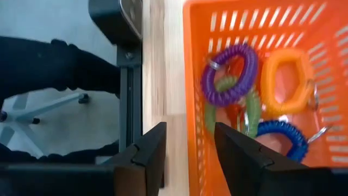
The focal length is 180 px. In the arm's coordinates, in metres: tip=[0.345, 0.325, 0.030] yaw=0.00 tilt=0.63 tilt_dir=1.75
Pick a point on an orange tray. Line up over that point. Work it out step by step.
Orange tray: at (193, 81)
Where the gripper would land: (191, 128)
Error right in the picture ≈ 0.002 m
Error up in the picture ≈ 0.025 m
Picture right, in the arm's axes = (cos(yaw), sin(yaw)) = (cos(0.00), sin(0.00)) = (1.000, 0.000)
Picture up, in the arm's axes = (-sin(yaw), cos(yaw)) = (0.000, 1.000)
Move = error right × picture right + error up × picture up = 0.002 × (1.000, 0.000) + 0.025 × (0.000, 1.000) = (0.002, 0.025) m
Goal = tip + move = (0.345, 0.325) + (0.002, 0.025) = (0.347, 0.350) m
Distance to move = √(0.002² + 0.025²) = 0.025 m
Lined up already (within 0.02 m)? 0.025 ≥ 0.02, so no
